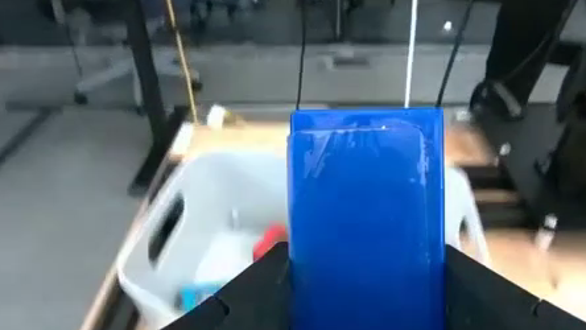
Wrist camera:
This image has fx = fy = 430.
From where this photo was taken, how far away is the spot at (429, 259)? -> ~0.09 m
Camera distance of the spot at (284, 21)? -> ~3.17 m
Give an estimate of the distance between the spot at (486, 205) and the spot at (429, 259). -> ~0.30 m
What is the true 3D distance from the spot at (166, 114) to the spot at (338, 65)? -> ~1.10 m
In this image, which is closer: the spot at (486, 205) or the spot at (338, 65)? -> the spot at (486, 205)
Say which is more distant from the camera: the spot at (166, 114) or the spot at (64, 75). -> the spot at (64, 75)
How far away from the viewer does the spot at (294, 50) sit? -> ~3.01 m
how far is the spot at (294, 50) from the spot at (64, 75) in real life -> ~1.49 m
